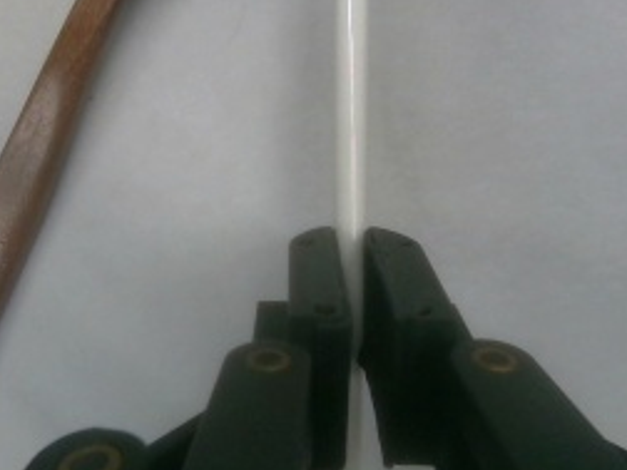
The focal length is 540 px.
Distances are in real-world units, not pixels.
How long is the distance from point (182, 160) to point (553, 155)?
88mm

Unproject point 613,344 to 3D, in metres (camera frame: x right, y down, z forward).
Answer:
(0.072, 0.026, 0.132)

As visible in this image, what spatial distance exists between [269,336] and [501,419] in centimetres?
3.4

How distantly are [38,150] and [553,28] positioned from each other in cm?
12.2

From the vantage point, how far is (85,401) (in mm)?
129

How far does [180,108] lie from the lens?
0.415ft

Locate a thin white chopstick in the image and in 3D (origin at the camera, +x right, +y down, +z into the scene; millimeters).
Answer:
(347, 110), at (8, -29, 125)

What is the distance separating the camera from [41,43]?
12.5 centimetres

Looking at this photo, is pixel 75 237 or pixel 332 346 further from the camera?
pixel 75 237

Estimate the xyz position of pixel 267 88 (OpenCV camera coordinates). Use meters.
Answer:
(-0.011, -0.035, 0.127)

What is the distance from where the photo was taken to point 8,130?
12.6 cm

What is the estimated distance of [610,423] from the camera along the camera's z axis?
5.21 inches

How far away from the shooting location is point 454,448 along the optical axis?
6.8cm

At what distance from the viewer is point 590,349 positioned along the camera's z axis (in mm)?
132

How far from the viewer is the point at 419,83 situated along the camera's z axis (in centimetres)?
12.8

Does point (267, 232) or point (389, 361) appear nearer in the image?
point (389, 361)

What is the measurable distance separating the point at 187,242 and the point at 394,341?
0.068 metres
